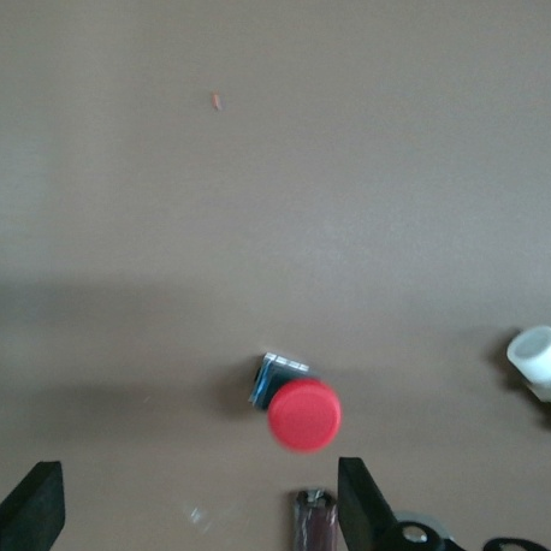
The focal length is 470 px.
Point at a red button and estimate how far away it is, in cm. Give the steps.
Location: (304, 409)
Endpoints: (268, 415), (341, 415)
Span in pixels = 341 - 268 = 73 px
True span ≈ 3.7 cm
Distance = focal length × true span / span in pixels = 470 × 3.7 / 73 = 23.8 cm
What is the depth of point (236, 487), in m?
0.317
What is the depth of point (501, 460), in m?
0.330
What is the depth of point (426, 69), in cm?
30.6
